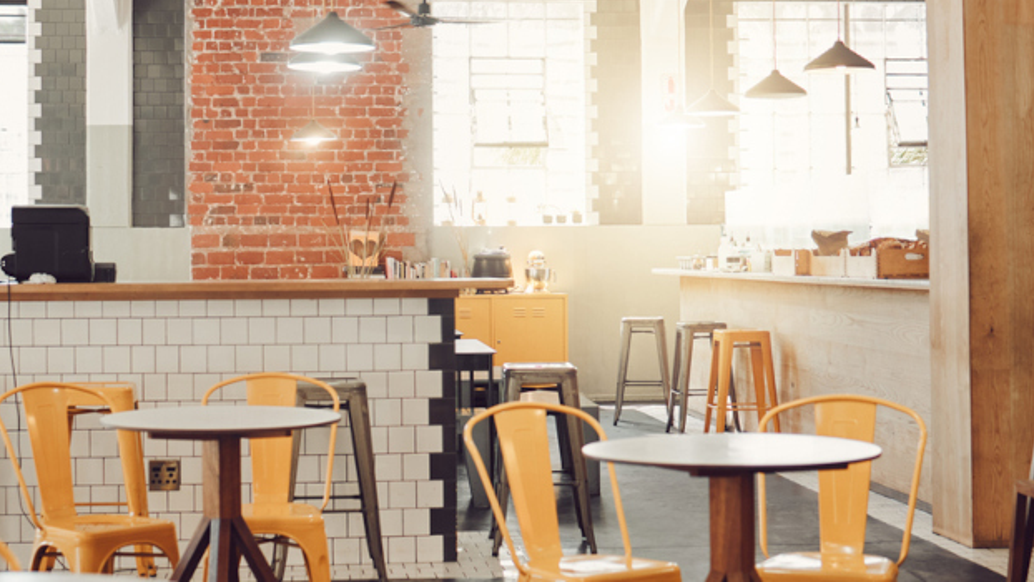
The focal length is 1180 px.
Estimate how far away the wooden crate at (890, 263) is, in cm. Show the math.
Edges: (844, 263), (928, 263)
Physical size ≈ 39.3 cm
Apparent size = 928 − 844 = 84 px
Distance = focal length × physical size / apparent size = 1180 × 39.3 / 84 = 552.1 cm
